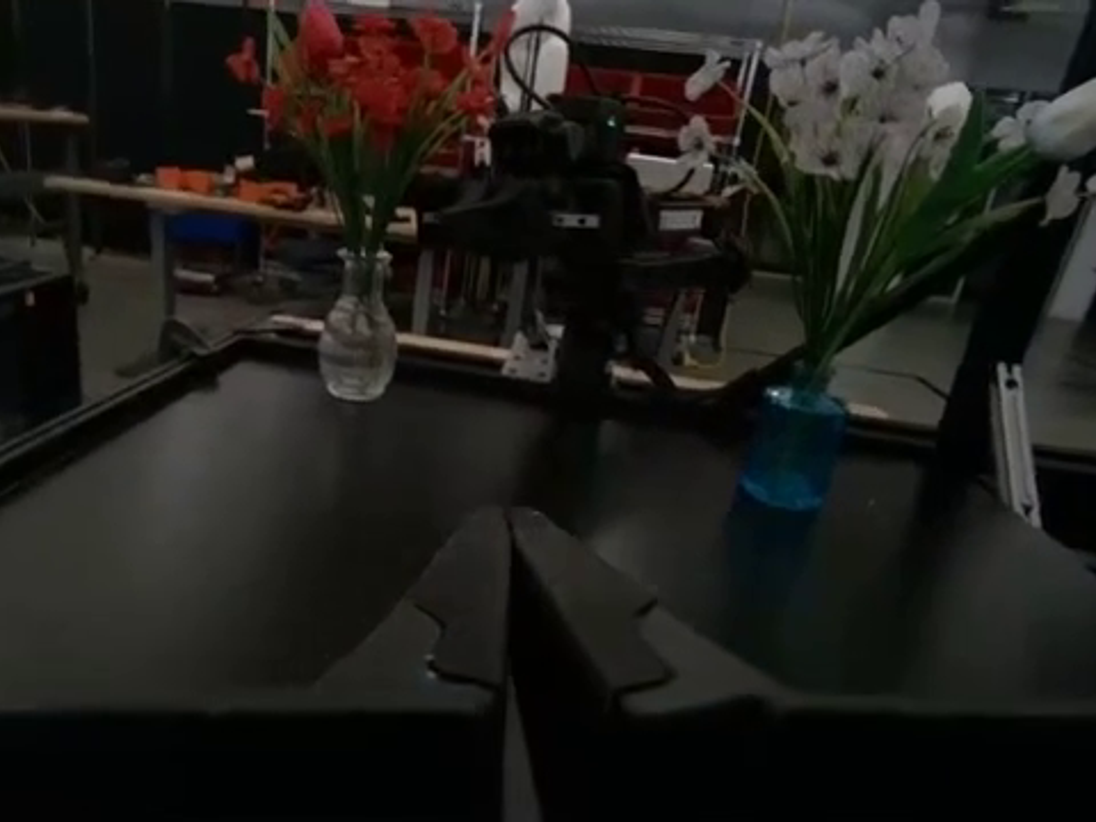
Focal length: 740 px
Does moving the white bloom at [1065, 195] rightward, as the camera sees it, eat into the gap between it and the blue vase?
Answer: no
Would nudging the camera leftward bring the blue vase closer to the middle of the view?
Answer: no
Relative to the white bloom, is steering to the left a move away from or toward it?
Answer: away from
